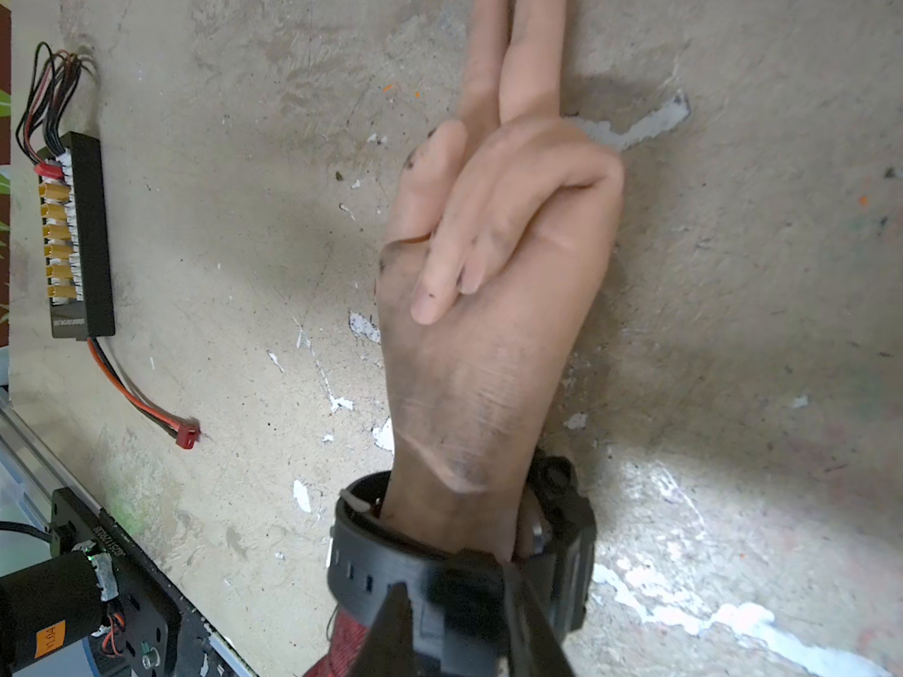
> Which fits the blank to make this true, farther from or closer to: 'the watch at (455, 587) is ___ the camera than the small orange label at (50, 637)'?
closer to
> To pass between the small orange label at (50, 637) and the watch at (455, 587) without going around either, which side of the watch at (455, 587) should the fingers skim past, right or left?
left
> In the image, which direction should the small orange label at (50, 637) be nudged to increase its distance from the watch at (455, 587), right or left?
left
